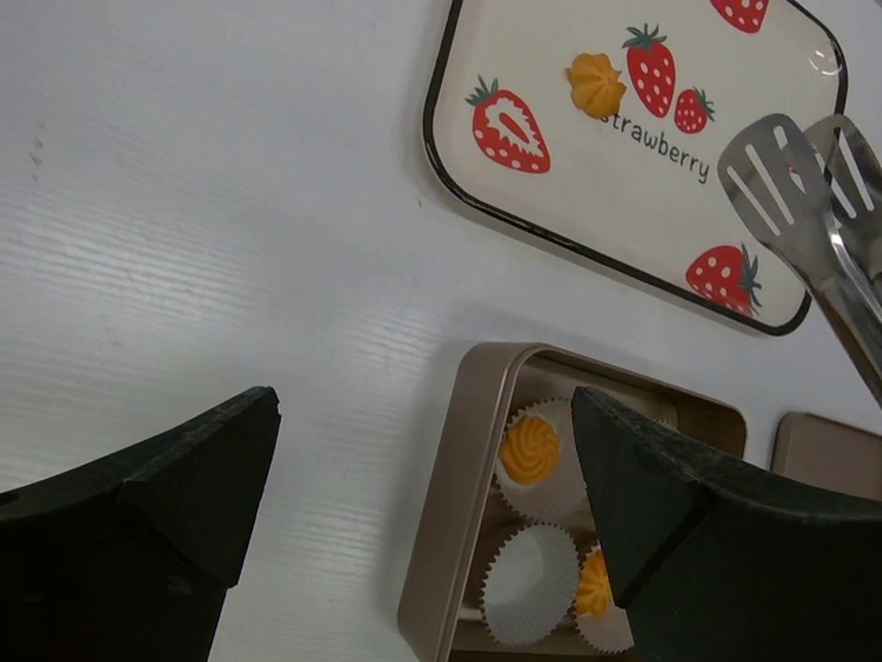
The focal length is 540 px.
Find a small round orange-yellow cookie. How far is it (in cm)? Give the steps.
Pixel: (598, 93)
Edges: (592, 54), (603, 117)
Size in the image = sqrt((603 - 592)^2 + (117 - 54)^2) = 64 px
True size ≈ 4.1 cm
Depth = focal length * true size / size in the image = 540 * 4.1 / 64 = 34.6 cm
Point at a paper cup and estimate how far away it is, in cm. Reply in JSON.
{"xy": [531, 578], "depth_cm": 33.0}
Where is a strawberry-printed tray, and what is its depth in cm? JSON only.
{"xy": [623, 189], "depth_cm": 36.7}
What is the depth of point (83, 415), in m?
0.240
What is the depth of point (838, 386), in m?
0.474
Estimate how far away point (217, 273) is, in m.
0.263
